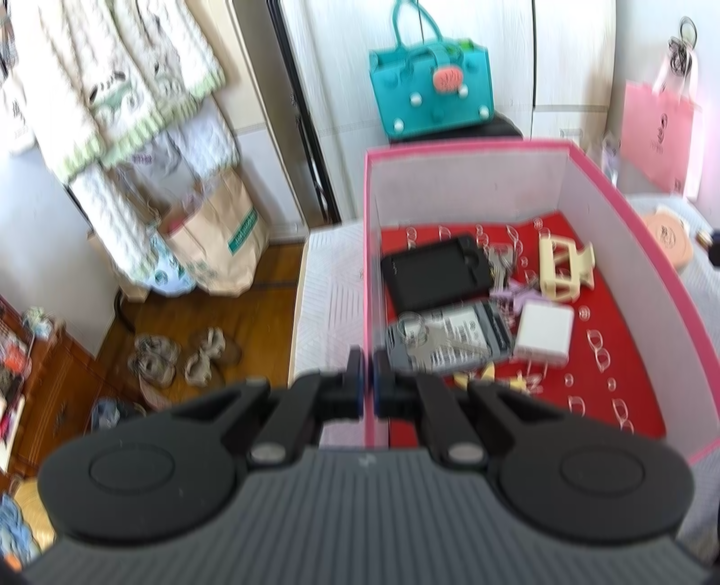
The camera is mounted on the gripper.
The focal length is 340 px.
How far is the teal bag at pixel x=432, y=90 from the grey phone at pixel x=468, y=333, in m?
0.672
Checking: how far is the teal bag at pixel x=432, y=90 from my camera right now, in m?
0.702
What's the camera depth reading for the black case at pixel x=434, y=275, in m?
0.291
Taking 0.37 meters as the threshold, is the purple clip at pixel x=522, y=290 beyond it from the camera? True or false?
False
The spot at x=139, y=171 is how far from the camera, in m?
1.056
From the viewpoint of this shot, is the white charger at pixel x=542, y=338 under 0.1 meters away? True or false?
False
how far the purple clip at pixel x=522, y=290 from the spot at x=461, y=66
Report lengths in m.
0.657
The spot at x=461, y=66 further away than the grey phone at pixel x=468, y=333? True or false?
True
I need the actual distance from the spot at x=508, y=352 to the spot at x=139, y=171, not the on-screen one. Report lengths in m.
1.379
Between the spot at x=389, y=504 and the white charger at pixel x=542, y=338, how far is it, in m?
0.216
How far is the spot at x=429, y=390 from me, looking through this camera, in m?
0.091
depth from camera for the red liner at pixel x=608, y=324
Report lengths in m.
0.218
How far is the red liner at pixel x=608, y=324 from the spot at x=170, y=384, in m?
1.279
